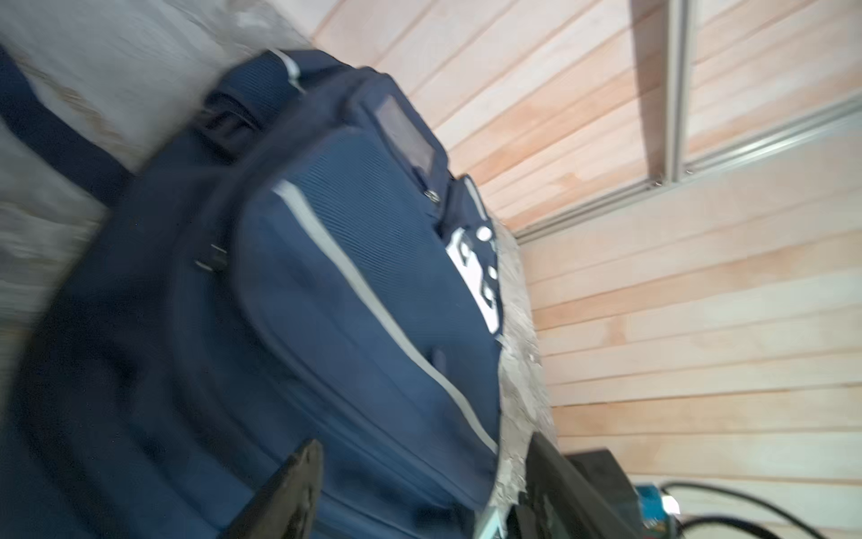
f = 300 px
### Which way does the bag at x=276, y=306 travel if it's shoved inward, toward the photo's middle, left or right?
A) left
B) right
B

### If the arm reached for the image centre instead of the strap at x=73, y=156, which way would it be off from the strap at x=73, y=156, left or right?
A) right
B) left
A

